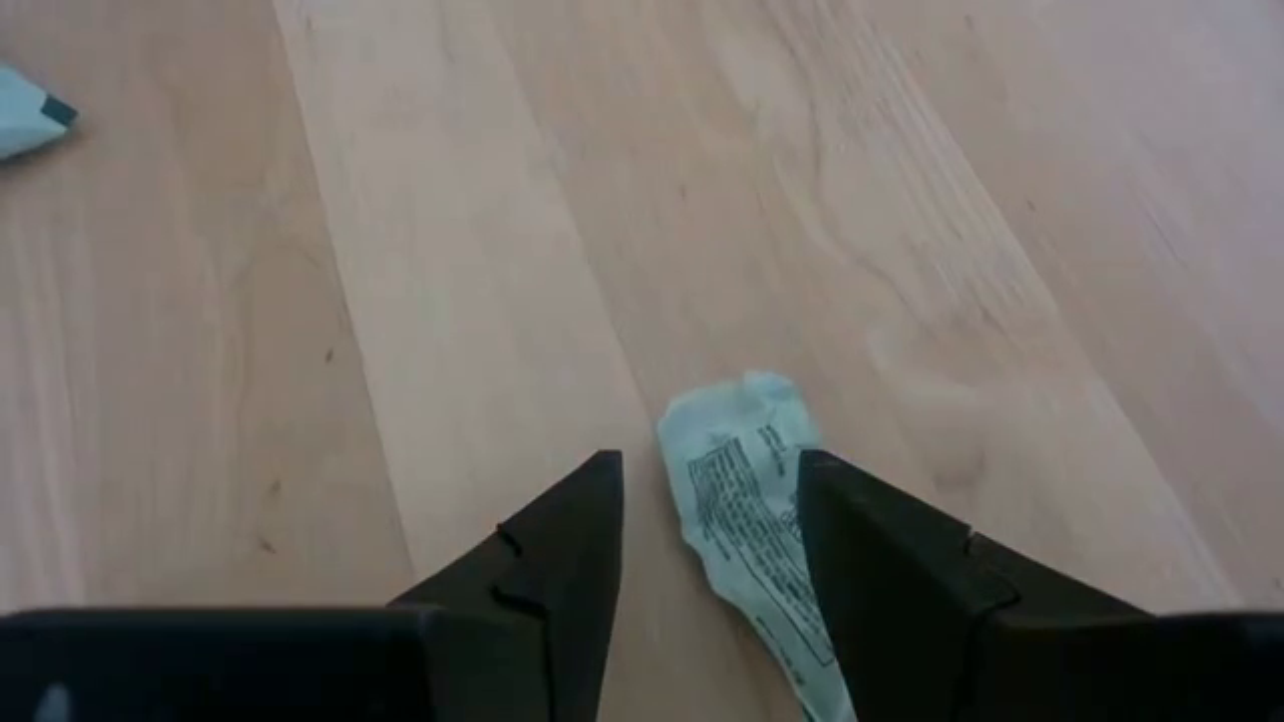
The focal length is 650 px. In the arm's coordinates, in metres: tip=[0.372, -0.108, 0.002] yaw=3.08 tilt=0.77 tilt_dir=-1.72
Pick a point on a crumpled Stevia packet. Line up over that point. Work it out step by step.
Crumpled Stevia packet: pixel (747, 526)
Where the gripper would land: (702, 483)
Error right in the picture ~ 0.007 m
Error up in the picture ~ -0.008 m
Picture right, in the arm's axes = (cos(yaw), sin(yaw)) = (cos(3.08), sin(3.08)) = (-0.998, 0.062)
Picture up, in the arm's axes = (-sin(yaw), cos(yaw)) = (-0.062, -0.998)
Move = error right * picture right + error up * picture up = 0.007 * (-0.998, 0.062) + (-0.008) * (-0.062, -0.998) = (-0.006, 0.008) m
New position = tip + move = (0.372, -0.108) + (-0.006, 0.008) = (0.366, -0.100) m
Distance to move = sqrt((-0.006)**2 + 0.008**2) = 0.010 m
Lined up to begin with (within 0.02 m)? 0.010 < 0.02, so yes
